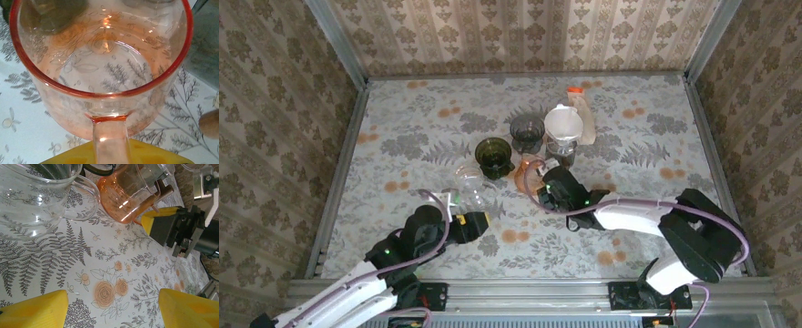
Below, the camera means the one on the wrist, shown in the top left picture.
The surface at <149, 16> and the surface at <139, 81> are 7 cm apart.
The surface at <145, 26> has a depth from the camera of 17 cm.
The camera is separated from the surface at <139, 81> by 15 cm.
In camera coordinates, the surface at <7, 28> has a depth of 18 cm.
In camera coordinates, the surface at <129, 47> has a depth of 16 cm.
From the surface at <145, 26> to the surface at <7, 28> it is 15 cm.
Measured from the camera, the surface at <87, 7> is 18 cm away.
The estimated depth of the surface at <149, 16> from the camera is 17 cm.
